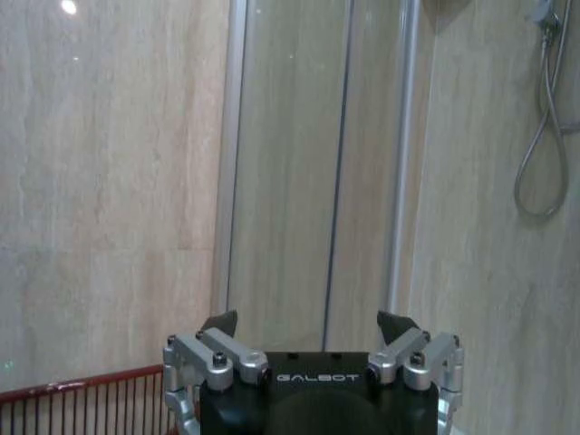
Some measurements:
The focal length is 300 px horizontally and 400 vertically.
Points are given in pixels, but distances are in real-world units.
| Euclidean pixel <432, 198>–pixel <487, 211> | 0.20 metres |
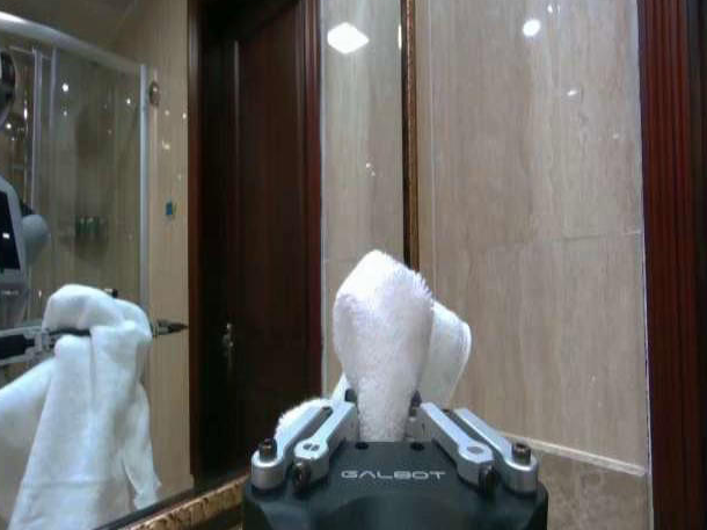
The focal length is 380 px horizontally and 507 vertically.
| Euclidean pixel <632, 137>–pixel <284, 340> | 1.03 metres |
